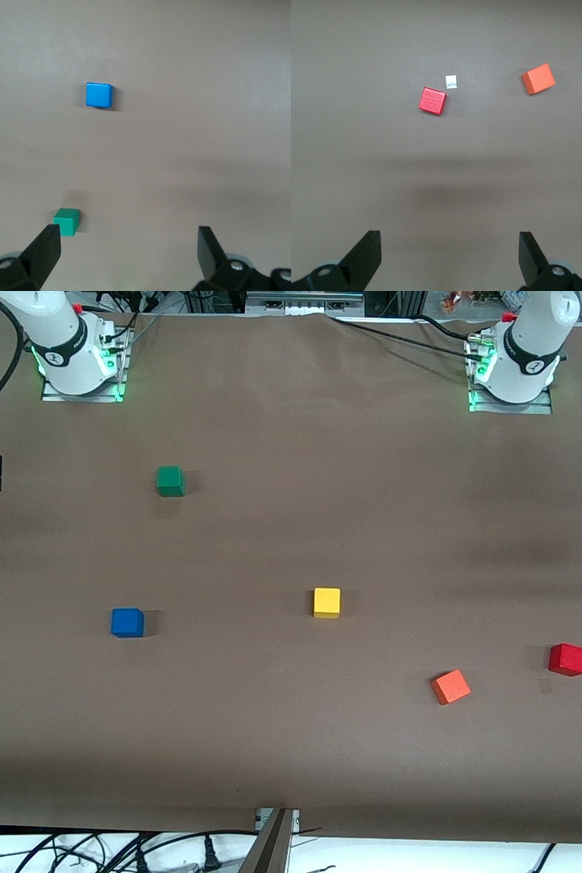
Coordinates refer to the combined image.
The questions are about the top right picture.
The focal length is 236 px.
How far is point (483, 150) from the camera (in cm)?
58.2
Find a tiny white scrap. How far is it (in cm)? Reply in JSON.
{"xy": [450, 82], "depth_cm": 55.5}
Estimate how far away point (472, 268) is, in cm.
63.0
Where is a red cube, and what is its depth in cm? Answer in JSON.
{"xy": [432, 100], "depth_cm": 51.8}
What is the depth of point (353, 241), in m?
0.607
